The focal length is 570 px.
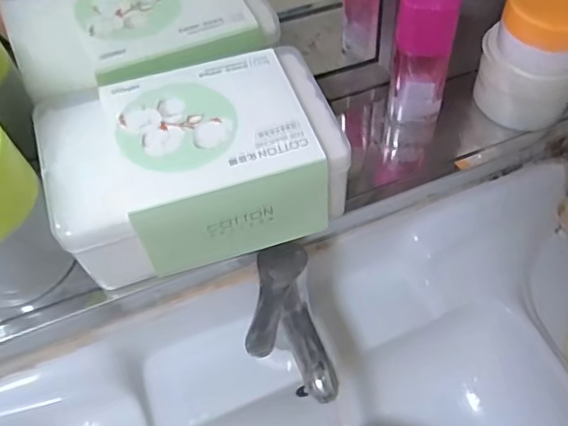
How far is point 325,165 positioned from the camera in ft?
1.11

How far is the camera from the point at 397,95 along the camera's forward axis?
0.43m

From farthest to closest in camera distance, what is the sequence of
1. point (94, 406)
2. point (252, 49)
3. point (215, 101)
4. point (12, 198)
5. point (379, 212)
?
1. point (379, 212)
2. point (94, 406)
3. point (252, 49)
4. point (215, 101)
5. point (12, 198)

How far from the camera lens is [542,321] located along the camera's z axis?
0.65 metres

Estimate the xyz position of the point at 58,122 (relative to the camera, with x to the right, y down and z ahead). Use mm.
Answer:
(-133, -53, 366)

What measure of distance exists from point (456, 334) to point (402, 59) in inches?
15.02

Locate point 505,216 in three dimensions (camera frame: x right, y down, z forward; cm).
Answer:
(28.0, 0.4, 68.1)

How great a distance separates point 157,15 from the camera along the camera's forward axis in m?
0.42

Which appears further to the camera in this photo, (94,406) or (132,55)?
(94,406)

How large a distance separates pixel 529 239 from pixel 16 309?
0.58 metres

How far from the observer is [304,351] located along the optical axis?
516 mm

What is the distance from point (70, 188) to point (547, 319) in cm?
56.8

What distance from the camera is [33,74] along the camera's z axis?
393 millimetres

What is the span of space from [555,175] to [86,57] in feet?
1.84

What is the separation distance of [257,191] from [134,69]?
4.94 inches

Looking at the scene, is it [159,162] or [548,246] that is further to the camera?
[548,246]

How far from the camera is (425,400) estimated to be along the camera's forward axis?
67.7 cm

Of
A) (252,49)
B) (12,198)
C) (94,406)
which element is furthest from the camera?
(94,406)

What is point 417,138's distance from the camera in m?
0.46

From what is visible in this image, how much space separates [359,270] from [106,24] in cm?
36.6

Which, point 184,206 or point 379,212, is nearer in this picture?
point 184,206

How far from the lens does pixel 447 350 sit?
2.189 ft

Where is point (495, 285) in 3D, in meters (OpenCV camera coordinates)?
(0.259, 0.088, 0.662)
